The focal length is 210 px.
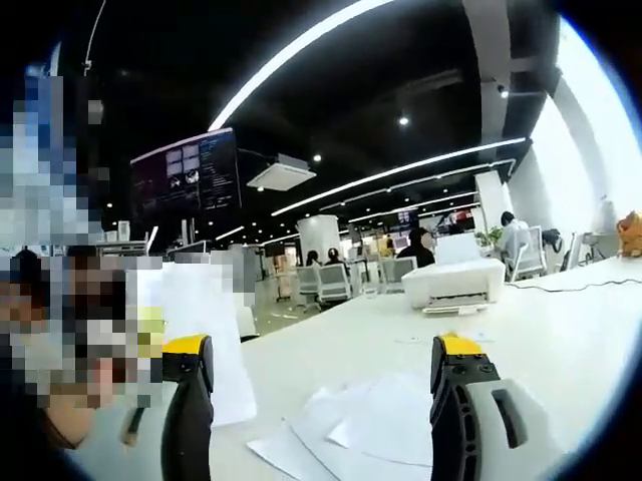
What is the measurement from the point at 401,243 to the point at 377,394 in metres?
3.204

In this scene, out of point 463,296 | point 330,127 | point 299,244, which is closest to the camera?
point 463,296

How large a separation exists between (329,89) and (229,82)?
1167 millimetres

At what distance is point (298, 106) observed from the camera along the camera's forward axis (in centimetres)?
226.1

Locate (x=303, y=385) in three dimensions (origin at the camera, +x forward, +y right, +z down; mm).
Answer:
(370, -37, 297)

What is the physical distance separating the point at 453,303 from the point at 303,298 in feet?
14.364

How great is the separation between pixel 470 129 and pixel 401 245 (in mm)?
2625

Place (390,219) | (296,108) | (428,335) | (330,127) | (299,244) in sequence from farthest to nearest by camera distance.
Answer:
1. (299,244)
2. (390,219)
3. (330,127)
4. (296,108)
5. (428,335)

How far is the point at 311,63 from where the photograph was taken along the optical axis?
62.60 inches

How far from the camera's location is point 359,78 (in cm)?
186.8

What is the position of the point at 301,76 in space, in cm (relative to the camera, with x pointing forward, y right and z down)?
(176.6, -21.6, -183.0)

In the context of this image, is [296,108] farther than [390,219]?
No

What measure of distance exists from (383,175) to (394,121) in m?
1.641

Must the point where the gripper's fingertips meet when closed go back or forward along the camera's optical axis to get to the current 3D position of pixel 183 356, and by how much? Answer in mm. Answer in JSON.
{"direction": "back", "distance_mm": 51}

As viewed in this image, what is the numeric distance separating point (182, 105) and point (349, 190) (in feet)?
14.321

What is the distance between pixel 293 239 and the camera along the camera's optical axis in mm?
5596

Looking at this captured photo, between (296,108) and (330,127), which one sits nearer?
(296,108)

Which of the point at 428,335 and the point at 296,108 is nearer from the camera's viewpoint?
the point at 428,335

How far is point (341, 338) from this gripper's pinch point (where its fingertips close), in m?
0.556

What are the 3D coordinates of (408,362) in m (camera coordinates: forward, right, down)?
(0.389, 0.196, 0.265)

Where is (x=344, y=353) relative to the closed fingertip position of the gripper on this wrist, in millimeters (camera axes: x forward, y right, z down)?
(382, 51, 238)

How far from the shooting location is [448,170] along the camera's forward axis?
4.444m

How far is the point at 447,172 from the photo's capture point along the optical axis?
4.457 m

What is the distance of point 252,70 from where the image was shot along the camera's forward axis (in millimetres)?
1520

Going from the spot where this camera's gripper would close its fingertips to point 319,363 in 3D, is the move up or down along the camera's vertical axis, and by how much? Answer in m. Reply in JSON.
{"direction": "down", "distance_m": 0.244}

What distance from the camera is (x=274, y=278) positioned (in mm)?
5363

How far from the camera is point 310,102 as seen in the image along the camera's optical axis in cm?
222.6
